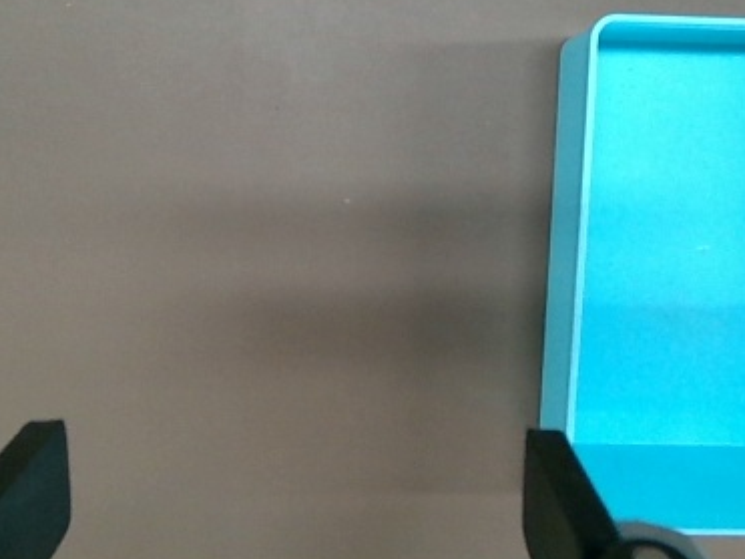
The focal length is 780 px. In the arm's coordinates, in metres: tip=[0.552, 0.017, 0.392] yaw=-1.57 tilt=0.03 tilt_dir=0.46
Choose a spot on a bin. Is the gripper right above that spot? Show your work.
Bin: pixel (565, 244)
Where the gripper would land: (340, 195)
Offset right in the image ≈ 0.147 m
Offset up in the image ≈ -0.026 m
Image right, in the arm's axes = (cos(yaw), sin(yaw)) = (cos(-1.57), sin(-1.57)) = (0.001, -1.000)
Image up, in the arm's axes = (-sin(yaw), cos(yaw)) = (1.000, 0.001)
Move = offset right × image right + offset up × image up = 0.147 × (0.001, -1.000) + (-0.026) × (1.000, 0.001) = (-0.026, -0.147) m
New position = tip + move = (0.552, 0.017) + (-0.026, -0.147) = (0.526, -0.130) m
Distance to move = √((-0.026)² + (-0.147)²) = 0.149 m
Lined up (within 0.02 m)? 0.149 ≥ 0.02, so no
